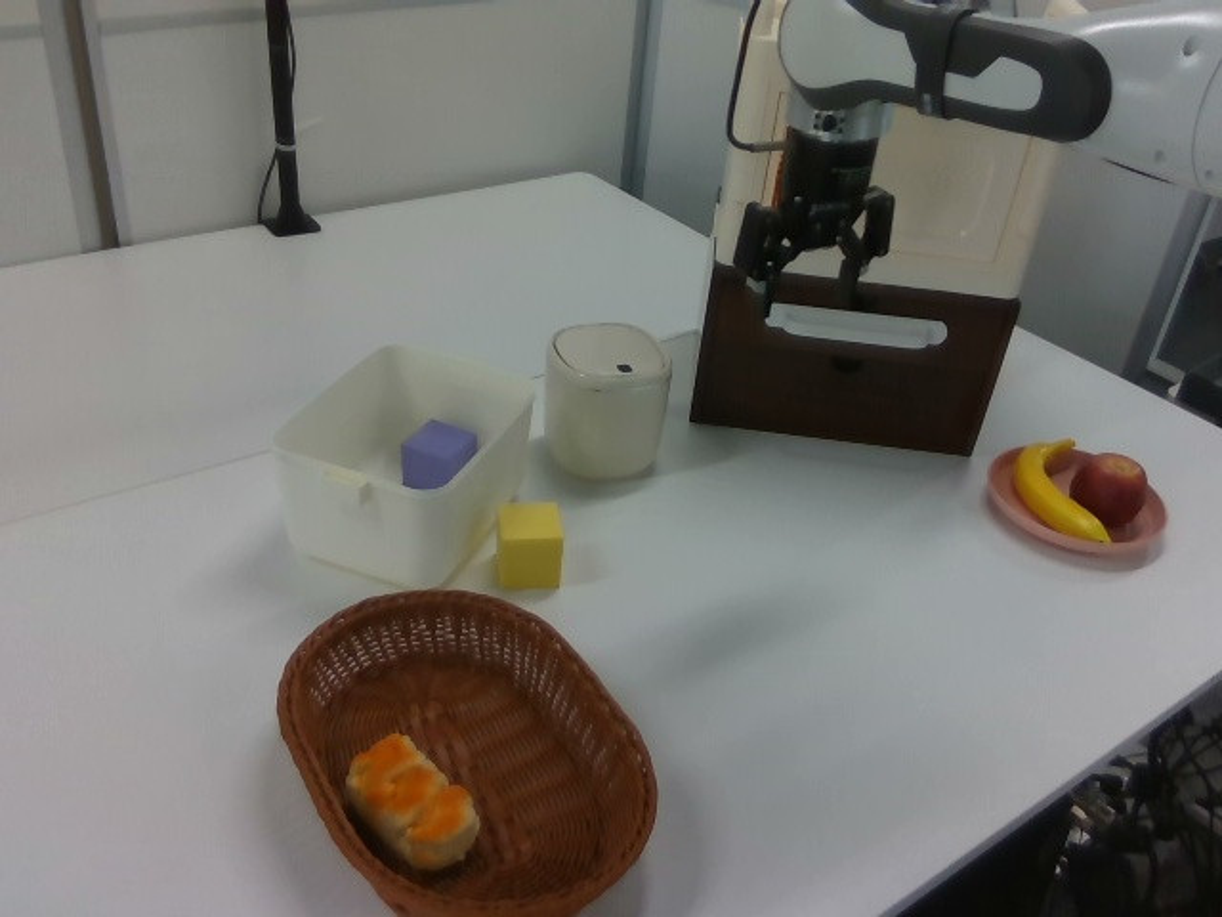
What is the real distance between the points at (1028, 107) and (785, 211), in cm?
31.6
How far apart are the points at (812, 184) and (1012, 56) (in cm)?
28.7
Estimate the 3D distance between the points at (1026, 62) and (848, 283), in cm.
39.4
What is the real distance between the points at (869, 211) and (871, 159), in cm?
7.4
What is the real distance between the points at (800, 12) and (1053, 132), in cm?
19.8
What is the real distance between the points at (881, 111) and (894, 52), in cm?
18.8
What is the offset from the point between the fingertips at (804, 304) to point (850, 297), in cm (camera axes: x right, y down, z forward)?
4.3, -0.8, 0.6
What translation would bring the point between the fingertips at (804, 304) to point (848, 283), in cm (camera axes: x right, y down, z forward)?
4.1, -2.0, 0.5
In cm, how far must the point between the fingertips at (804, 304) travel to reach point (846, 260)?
5.6
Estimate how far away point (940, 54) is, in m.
0.725
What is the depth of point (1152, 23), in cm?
66.0
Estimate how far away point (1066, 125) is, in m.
0.684
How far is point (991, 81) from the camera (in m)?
0.705
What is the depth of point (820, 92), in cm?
80.8
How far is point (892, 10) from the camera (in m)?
0.751
